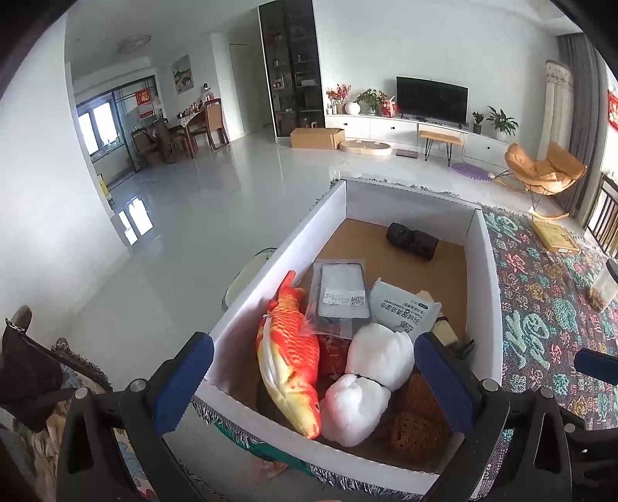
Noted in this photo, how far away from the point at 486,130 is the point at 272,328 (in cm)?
314.8

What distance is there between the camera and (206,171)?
2739mm

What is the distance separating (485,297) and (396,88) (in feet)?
9.633

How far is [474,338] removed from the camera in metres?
0.259

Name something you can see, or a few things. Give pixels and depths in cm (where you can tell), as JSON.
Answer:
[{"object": "grey packet", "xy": [402, 309], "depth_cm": 30.5}, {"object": "black roll", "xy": [411, 241], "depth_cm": 43.3}, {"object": "glossy floor", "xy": [216, 201], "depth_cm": 204.4}, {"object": "clear bag", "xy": [342, 295]}, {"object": "white cardboard box", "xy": [485, 294], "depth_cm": 26.3}, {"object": "dark bag", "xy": [27, 371]}]

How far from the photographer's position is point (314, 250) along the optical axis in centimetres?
43.6

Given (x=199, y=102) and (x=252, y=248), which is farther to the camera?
(x=199, y=102)

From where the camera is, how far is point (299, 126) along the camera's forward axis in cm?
290.8

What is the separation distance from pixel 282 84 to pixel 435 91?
1.989 metres

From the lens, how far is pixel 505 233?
48.0cm

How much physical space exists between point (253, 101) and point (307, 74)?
5.836ft

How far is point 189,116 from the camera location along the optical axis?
2943 mm

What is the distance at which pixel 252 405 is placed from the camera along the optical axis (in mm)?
256

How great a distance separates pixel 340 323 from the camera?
0.912ft

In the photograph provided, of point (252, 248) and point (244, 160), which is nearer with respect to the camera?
point (252, 248)

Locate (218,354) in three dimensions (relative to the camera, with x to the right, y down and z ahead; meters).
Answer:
(-0.105, 0.099, 0.238)

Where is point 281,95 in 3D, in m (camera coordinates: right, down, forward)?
(-0.433, -2.371, 2.691)

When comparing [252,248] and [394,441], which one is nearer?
[394,441]
